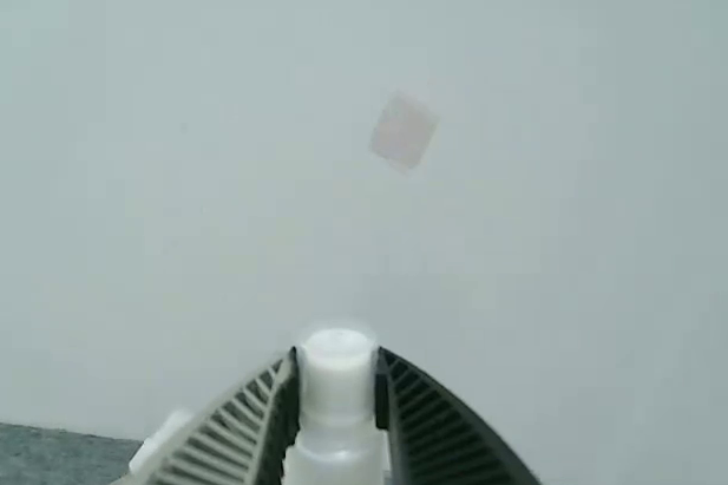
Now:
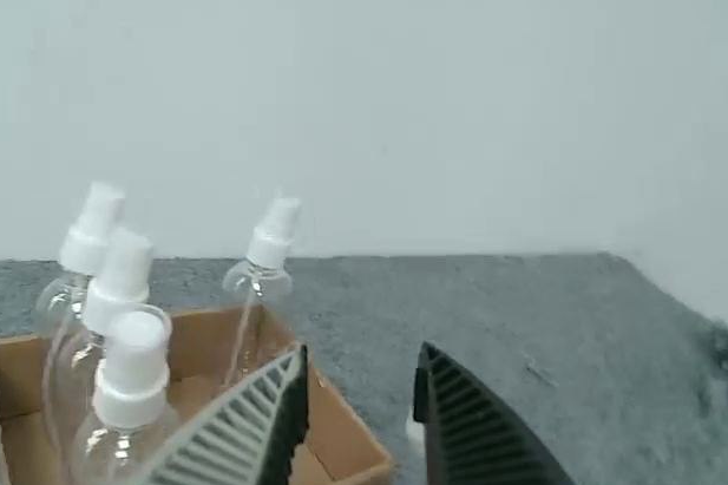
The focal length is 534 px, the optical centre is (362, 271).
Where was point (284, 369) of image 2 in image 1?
on the gripper
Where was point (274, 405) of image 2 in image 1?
on the gripper
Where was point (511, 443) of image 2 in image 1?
on the gripper
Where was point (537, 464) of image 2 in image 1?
on the gripper
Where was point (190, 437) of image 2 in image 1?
on the gripper
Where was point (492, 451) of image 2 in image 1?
on the gripper
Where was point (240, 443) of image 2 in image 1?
on the gripper
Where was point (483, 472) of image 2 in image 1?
on the gripper
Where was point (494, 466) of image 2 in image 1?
on the gripper
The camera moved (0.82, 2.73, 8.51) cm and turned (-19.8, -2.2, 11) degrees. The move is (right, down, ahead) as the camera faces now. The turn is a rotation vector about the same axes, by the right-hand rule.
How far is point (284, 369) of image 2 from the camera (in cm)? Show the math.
In image 1: it moves with the camera, so can't triangulate
Depth ≈ 12.1 cm
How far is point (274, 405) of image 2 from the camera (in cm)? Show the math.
In image 1: it moves with the camera, so can't triangulate
Depth ≈ 10.5 cm
